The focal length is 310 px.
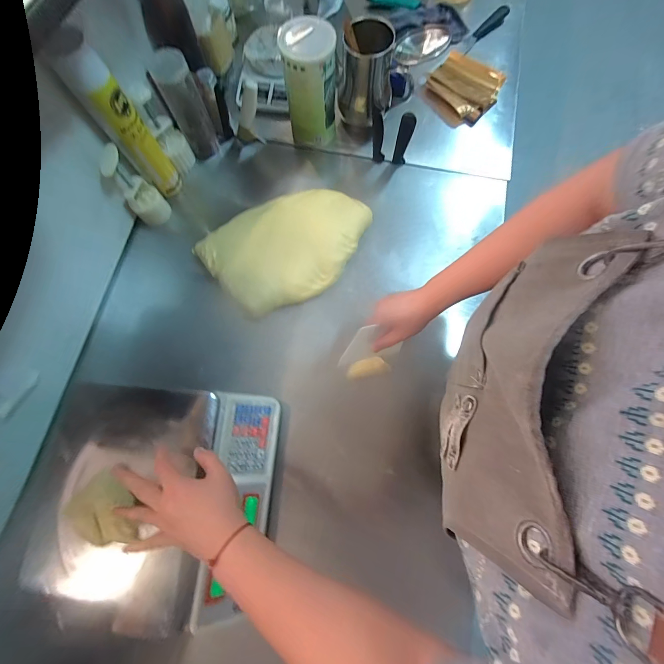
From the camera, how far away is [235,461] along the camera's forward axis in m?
0.524

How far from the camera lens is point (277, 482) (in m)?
0.565

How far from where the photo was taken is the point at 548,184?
177.3cm

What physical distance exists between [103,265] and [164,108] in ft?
1.082

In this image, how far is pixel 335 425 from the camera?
2.023ft

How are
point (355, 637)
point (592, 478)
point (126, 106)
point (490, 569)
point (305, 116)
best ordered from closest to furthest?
point (592, 478)
point (490, 569)
point (355, 637)
point (126, 106)
point (305, 116)

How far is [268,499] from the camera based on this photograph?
535 mm

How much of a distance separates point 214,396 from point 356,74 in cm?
65.4

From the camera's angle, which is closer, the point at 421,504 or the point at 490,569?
the point at 490,569

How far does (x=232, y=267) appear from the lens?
60.8 centimetres

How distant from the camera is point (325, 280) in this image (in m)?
0.644

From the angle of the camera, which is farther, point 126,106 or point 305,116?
point 305,116

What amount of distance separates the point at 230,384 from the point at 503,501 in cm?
50.4

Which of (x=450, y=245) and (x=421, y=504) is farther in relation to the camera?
(x=450, y=245)

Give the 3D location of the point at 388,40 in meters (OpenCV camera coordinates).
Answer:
(0.109, -0.561, 0.605)

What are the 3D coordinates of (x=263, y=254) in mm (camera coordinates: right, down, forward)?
(-134, -152, 617)

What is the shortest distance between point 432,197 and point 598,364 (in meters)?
0.608

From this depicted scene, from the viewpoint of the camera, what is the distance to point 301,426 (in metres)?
0.611

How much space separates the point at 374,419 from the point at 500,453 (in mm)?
391

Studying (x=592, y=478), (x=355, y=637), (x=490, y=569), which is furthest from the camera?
(x=355, y=637)

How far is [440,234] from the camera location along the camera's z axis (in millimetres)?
687

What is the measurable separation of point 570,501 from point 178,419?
0.493 m

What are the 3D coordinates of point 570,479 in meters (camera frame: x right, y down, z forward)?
(0.146, 0.090, 0.191)
